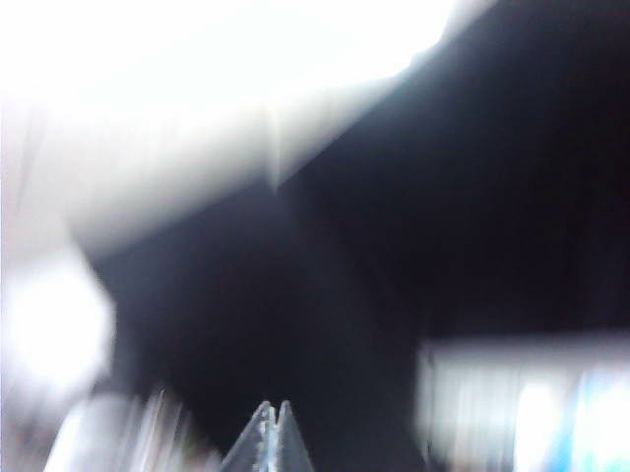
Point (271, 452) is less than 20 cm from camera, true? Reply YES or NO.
YES
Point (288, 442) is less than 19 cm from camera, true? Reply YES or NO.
YES
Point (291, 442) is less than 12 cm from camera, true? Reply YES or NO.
YES
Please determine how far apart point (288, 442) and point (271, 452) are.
Around 0.4 cm
